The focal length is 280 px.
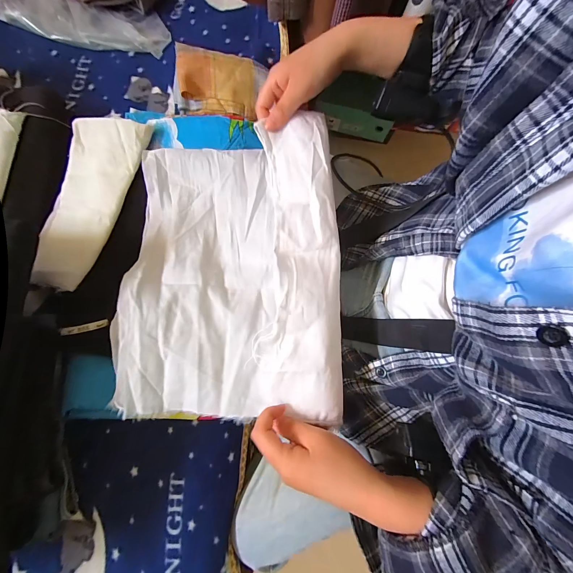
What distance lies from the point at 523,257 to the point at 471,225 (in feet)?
0.167

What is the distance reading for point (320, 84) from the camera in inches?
12.49

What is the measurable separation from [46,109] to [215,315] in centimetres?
44.4

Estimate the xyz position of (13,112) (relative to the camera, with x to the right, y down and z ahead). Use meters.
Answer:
(-0.405, -0.258, 0.411)

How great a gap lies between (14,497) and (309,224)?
1.524ft

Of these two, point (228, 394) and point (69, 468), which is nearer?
point (228, 394)

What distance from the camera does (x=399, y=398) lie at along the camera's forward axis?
12.02 inches

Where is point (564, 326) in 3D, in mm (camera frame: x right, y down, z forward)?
(142, 20, 141)

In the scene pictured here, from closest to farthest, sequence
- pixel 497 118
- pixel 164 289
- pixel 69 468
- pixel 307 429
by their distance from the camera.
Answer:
pixel 497 118
pixel 307 429
pixel 164 289
pixel 69 468

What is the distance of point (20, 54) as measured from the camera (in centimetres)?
50.1

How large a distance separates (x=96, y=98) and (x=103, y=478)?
626 mm

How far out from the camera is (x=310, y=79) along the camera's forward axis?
1.021 ft

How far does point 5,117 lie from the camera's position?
40.6 cm

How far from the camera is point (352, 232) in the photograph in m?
0.405

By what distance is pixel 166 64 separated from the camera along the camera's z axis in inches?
20.32

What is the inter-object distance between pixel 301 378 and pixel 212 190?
29.2 centimetres

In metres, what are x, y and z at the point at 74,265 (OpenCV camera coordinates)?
(-0.294, -0.029, 0.384)

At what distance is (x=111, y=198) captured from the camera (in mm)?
411

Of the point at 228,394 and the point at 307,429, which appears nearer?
the point at 307,429

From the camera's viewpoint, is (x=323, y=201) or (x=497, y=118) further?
(x=323, y=201)

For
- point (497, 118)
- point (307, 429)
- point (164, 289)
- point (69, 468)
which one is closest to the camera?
point (497, 118)

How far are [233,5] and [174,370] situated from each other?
2.213ft

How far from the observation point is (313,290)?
0.947 ft
